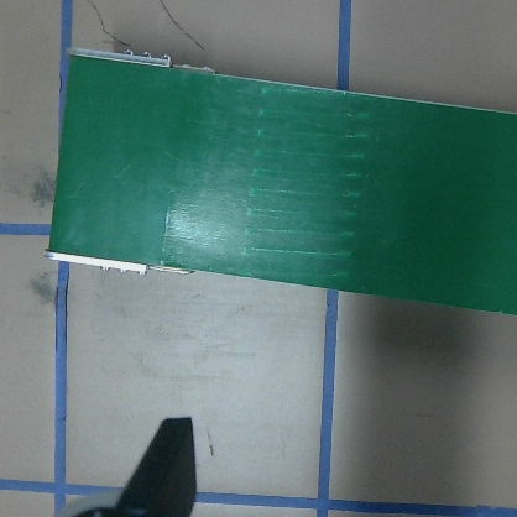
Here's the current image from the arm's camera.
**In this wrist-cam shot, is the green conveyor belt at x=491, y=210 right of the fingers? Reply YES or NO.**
YES.

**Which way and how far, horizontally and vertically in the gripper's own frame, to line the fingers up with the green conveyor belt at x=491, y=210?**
116 mm to the right, then 37 mm up.

